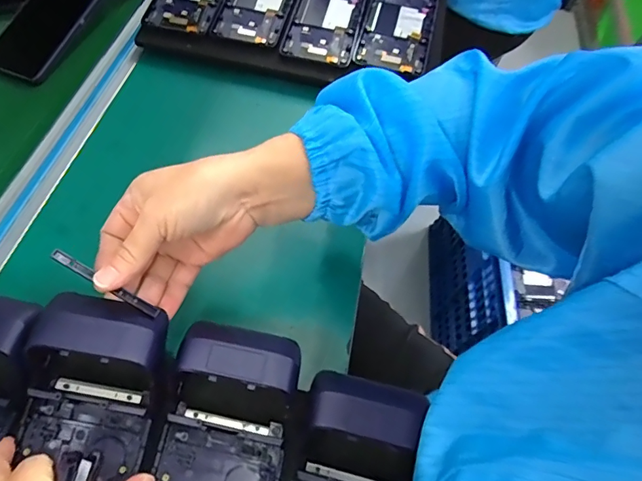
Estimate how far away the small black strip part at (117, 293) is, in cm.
27.8
